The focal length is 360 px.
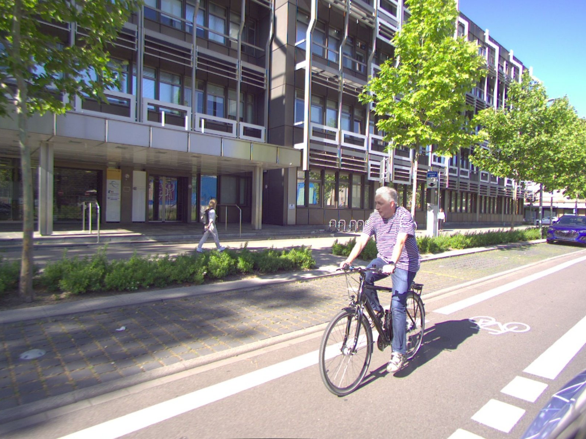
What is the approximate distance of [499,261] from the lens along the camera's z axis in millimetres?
12279

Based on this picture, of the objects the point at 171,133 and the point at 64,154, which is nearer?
the point at 171,133

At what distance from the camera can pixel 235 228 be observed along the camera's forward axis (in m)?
14.6

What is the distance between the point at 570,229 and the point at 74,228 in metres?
23.8

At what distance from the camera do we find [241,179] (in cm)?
2084

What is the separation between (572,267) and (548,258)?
2.15 m

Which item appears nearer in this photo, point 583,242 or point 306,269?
point 306,269

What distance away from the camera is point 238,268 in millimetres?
8037

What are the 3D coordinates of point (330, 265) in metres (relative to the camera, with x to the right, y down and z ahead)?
(0.94, 1.13, 9.31)

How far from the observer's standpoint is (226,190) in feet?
66.2

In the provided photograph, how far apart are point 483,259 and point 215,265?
9381mm

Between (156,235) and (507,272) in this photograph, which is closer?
(507,272)

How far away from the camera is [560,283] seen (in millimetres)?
8636

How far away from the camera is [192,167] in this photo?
1677cm

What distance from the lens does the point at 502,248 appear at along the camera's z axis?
51.7 feet

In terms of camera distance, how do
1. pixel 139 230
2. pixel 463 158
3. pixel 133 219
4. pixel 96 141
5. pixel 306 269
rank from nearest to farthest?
1. pixel 306 269
2. pixel 96 141
3. pixel 139 230
4. pixel 133 219
5. pixel 463 158

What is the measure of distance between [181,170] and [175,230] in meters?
5.95

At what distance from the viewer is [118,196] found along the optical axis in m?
15.8

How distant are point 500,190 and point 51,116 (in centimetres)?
4406

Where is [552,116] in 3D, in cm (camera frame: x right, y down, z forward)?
(1410, -544, 2064)

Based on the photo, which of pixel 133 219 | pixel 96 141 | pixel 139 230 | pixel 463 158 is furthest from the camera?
pixel 463 158

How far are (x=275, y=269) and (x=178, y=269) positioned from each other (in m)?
2.31

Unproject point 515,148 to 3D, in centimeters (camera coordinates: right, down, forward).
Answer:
(1150, -354, 1950)
